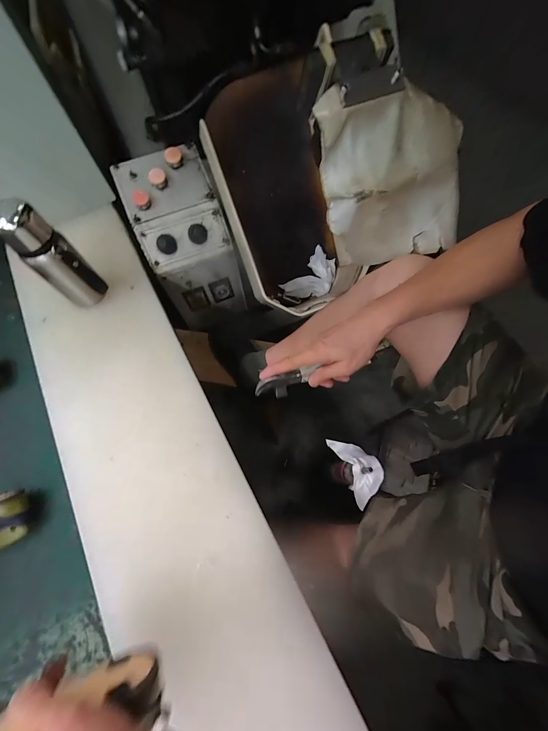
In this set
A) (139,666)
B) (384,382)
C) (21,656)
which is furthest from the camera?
(384,382)

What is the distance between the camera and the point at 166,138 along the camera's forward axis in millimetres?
756

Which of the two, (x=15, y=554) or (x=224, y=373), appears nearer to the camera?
(x=15, y=554)

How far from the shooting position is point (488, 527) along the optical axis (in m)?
0.399

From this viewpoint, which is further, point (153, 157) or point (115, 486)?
point (153, 157)

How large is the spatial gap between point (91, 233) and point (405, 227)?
66.6 cm

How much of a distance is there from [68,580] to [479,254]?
73.1 cm

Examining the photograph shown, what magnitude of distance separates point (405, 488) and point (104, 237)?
3.696ft

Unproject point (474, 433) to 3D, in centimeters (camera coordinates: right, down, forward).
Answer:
(30.7, 10.4, 43.8)

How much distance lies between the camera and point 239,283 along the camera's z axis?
2.550ft

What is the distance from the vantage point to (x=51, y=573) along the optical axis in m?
0.435

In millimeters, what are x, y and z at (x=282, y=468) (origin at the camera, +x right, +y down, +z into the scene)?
(34, 423, 1176)

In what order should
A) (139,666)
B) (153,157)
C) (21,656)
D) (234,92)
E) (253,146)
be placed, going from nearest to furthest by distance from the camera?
(139,666), (21,656), (234,92), (153,157), (253,146)

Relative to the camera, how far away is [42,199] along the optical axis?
606mm

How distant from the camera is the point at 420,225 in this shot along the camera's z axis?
0.415 m

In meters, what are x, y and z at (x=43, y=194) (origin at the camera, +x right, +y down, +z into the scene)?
(-0.486, -0.360, 0.601)

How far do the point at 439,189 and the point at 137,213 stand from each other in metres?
0.561

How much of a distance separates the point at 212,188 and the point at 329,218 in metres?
0.331

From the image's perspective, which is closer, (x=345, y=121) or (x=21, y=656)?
(x=345, y=121)

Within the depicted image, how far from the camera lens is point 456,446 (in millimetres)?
470

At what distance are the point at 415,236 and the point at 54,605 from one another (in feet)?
2.510

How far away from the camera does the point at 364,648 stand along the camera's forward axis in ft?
1.396

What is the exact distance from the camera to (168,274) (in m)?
0.655
